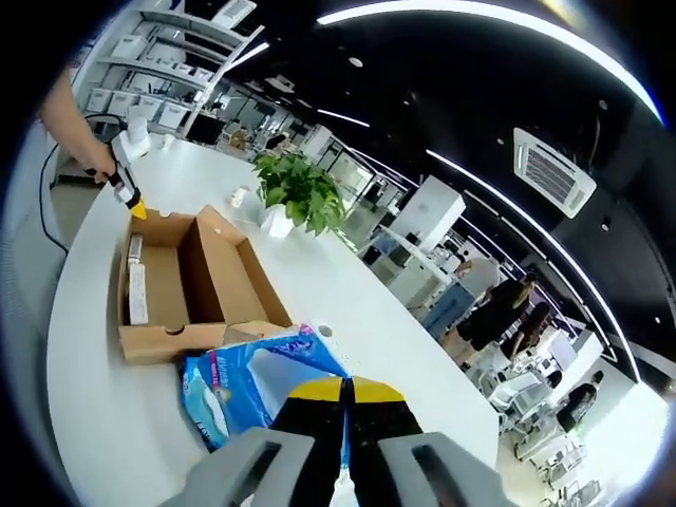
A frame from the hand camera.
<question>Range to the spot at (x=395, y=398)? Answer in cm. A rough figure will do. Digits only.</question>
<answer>8</answer>
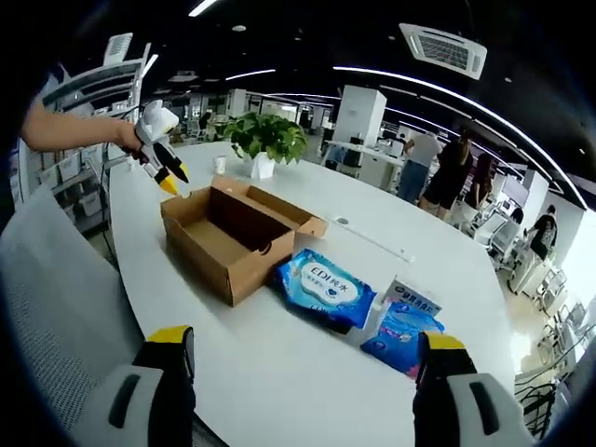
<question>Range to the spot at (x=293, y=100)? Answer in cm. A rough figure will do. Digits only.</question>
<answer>516</answer>
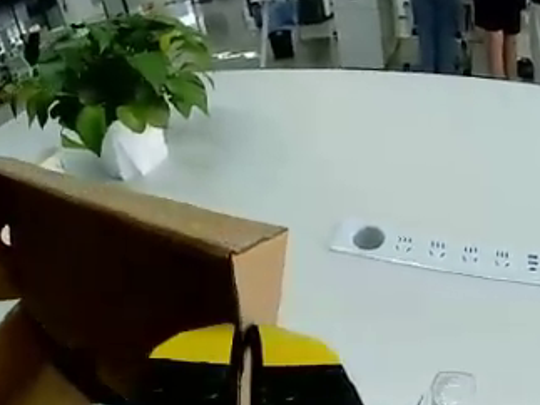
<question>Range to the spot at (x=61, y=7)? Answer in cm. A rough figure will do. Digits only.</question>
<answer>485</answer>
